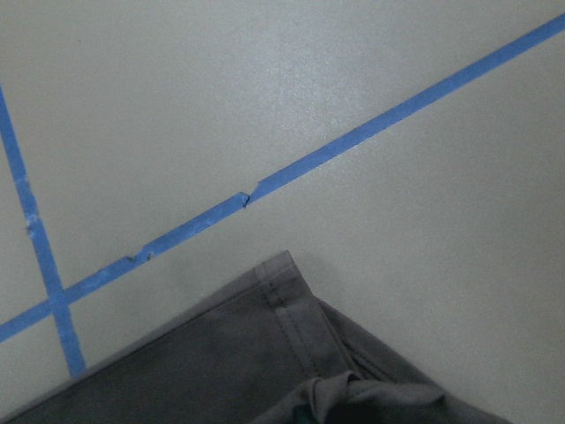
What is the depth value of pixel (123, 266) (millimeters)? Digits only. 244
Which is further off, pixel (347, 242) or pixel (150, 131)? pixel (150, 131)
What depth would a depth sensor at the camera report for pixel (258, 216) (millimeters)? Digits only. 241
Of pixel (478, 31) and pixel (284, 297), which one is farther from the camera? pixel (478, 31)
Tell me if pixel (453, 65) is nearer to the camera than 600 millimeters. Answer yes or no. Yes.
